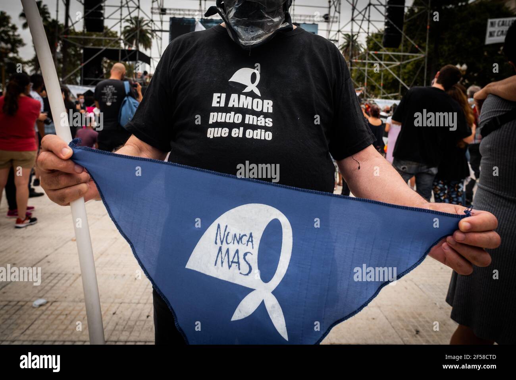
Prompt: how far is pixel (7, 112) from the person in black t-shirt at (427, 130) in real life
(Unit: feet) Round it. Don't use digits.
Response: Twelve feet

Prompt: how far is pixel (485, 278) from pixel (243, 130) in real life
(Unit: feet) Round it. Don't use digits.
Response: Five feet

Prompt: Tell me how far into the scene the person in black t-shirt at (427, 130) sits, measured from the camera. (Unit: feet) Round it. Don't use digits.
Response: Thirteen feet

Prompt: Given pixel (485, 278) and pixel (243, 130), return the one farther from the camera.
Response: Pixel (485, 278)

Prompt: is the camera less than 10 feet away from pixel (7, 112)
Response: No

